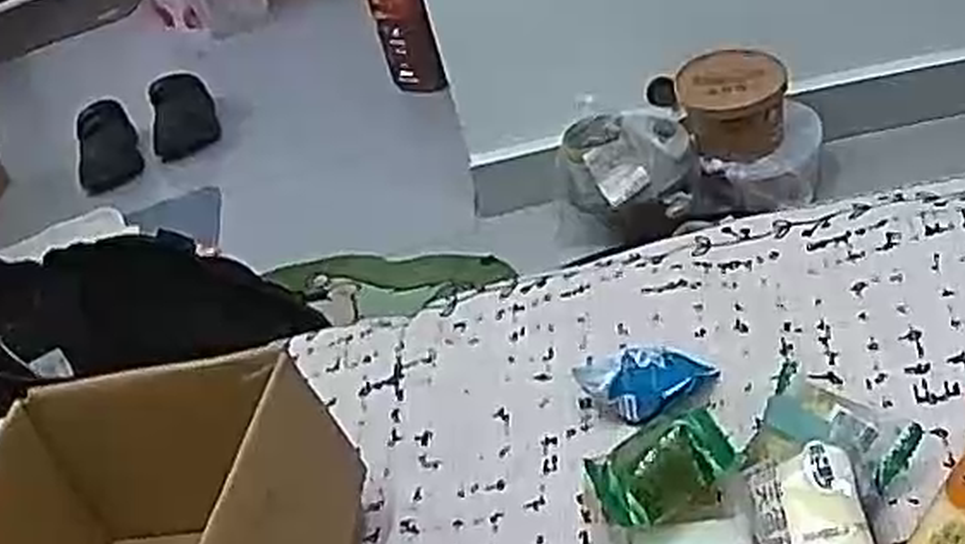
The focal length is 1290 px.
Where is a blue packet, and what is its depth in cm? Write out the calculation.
Location: (649, 377)
Opposite edges: (595, 403), (686, 354)
Apparent size = √((686 - 595)² + (403 - 354)²) = 103 px
True size ≈ 4.8 cm
Distance = focal length · true size / apparent size = 1290 · 4.8 / 103 = 60.1 cm
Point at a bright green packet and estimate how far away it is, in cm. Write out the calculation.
Location: (668, 470)
Opposite edges: (602, 505), (728, 442)
Apparent size = √((728 - 602)² + (505 - 442)²) = 141 px
True size ≈ 5.6 cm
Distance = focal length · true size / apparent size = 1290 · 5.6 / 141 = 51.2 cm
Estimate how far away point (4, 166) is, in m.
2.34
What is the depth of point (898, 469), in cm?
51.1
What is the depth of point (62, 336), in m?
1.30
